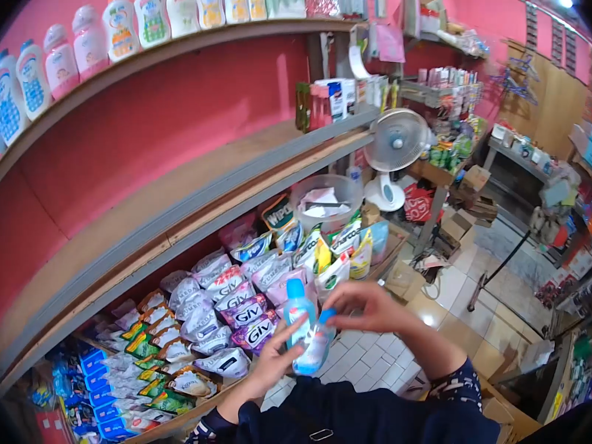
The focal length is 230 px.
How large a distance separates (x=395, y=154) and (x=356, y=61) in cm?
62.8

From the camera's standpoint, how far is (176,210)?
36.9 centimetres

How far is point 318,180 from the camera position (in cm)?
86.1

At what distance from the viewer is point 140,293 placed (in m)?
0.580

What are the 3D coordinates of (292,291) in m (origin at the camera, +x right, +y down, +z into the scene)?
(-0.006, 0.113, 0.360)

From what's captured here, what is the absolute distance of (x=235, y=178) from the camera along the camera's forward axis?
0.433 metres

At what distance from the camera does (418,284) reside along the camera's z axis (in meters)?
1.425

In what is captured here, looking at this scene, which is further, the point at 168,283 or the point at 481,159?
the point at 481,159

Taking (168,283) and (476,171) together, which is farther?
(476,171)

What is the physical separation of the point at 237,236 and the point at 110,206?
1.480ft

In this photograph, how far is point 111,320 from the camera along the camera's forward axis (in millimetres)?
518

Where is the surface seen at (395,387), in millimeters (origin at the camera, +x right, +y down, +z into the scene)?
(609, 1015, 1013)

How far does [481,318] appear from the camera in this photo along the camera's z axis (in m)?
1.176

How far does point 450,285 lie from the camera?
1392 mm

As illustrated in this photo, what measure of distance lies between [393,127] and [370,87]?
0.220 m

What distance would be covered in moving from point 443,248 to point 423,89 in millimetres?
1252

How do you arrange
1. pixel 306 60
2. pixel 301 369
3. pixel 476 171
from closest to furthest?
pixel 301 369 → pixel 306 60 → pixel 476 171

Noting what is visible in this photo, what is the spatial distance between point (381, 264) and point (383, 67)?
3.107 feet

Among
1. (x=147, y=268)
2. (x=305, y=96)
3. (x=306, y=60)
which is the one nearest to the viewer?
(x=147, y=268)

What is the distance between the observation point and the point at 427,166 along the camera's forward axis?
1.145 metres

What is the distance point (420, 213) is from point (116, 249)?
152.9cm

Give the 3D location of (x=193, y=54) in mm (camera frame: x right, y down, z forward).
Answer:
(-287, -467, 456)

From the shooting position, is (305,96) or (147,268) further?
(305,96)
